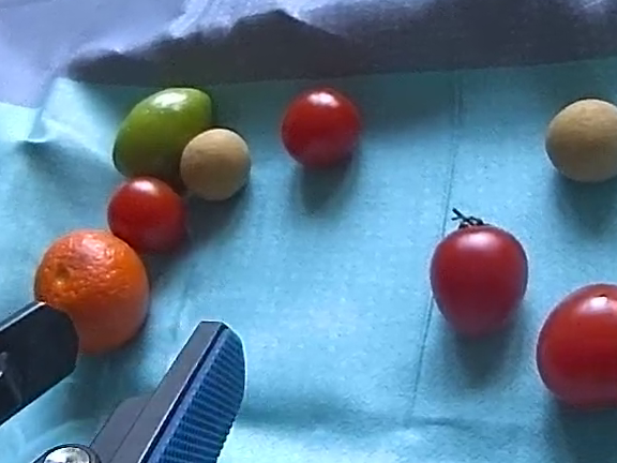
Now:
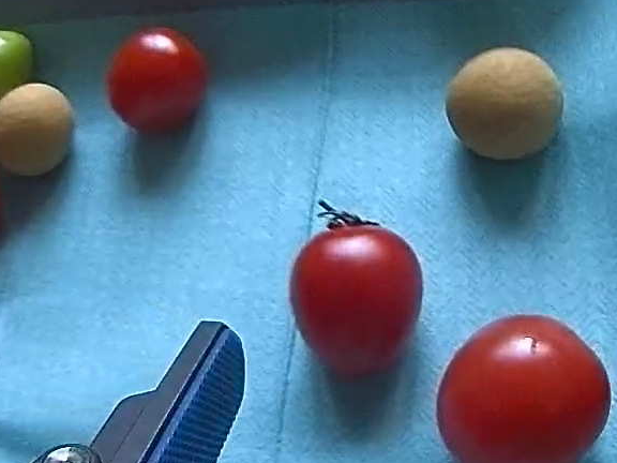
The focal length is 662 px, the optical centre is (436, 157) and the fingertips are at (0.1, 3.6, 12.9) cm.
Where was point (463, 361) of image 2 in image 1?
[554, 320]
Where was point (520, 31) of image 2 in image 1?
[601, 86]
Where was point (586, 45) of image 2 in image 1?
out of view
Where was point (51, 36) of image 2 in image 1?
[229, 93]
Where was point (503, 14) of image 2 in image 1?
[589, 74]
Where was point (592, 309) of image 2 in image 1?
out of view
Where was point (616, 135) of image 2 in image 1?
out of view
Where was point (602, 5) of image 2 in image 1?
out of view
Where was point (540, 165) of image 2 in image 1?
out of view
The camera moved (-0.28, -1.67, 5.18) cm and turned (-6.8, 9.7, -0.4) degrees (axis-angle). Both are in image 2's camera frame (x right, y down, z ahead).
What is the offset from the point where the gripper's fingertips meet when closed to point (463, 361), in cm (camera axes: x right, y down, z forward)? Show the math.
Match in image 1: (554, 320)
Lens distortion: small
With the camera's turn undone = (554, 320) rotated by (6.8, -9.7, 0.4) degrees = (438, 237)
Parallax in y = 237 - 361 = -124 px
Pixels from centre = 237 - 157 = 80 px
Depth = (focal length * move down - pixels from centre * move ahead) / parallax = (662 * (-1.67) - 80 * 5.18) / (-124) = (-1105.54 - 414.4) / (-124) = -1519.94 / (-124) = 12.3 cm
Right of the camera = (x - centre x) * depth / focal length = (463 - 436) * 12.3 / 662 = 0.5 cm
Down from the camera = (y - centre y) * depth / focal length = (361 - 157) * 12.3 / 662 = 3.8 cm
From the fingertips = (right, down, depth) - fingertips = (0.5, 3.8, 12.3) - (0.1, 3.6, 12.9) = (0.4, 0.2, -0.6) cm
Between the fingers? yes
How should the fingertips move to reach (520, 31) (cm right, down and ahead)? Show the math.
Match in image 1: (601, 86)
Lens distortion: too large to triangulate
Estimated depth ~ 16.9 cm
Right of the camera = (x - centre x) * depth / focal length = (520 - 436) * 16.9 / 662 = 2.1 cm
Down from the camera = (y - centre y) * depth / focal length = (31 - 157) * 16.9 / 662 = -3.2 cm
From the fingertips = (right, down, depth) - fingertips = (2.1, -3.2, 16.9) - (0.1, 3.6, 12.9) = (2.0, -6.8, 4.0) cm
Between the fingers? no
